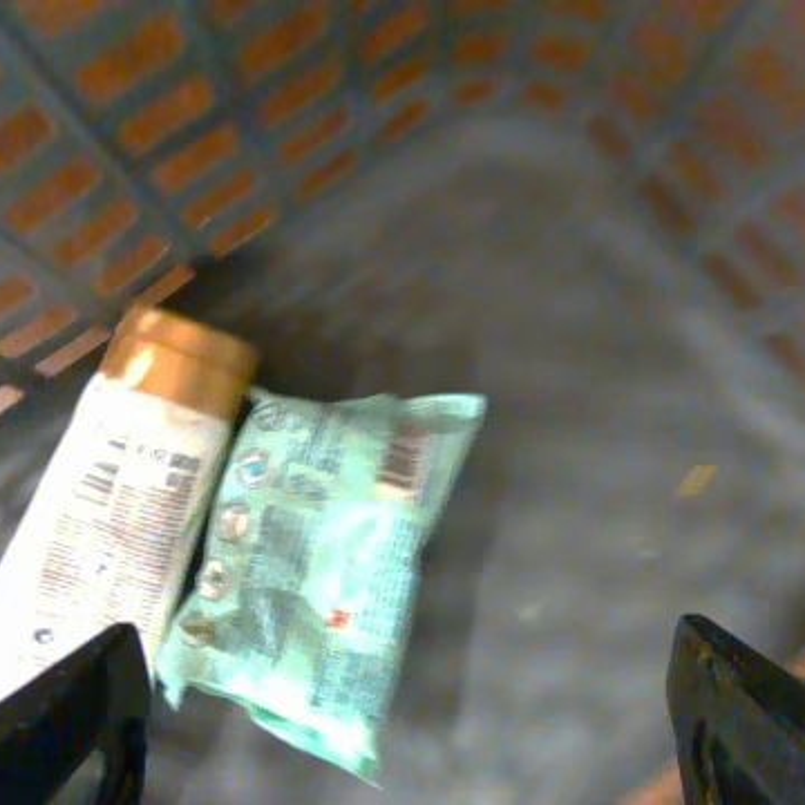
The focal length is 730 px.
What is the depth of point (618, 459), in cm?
26.9
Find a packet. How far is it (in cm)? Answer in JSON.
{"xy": [294, 616], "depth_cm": 21.9}
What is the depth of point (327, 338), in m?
0.275
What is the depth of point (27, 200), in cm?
18.1
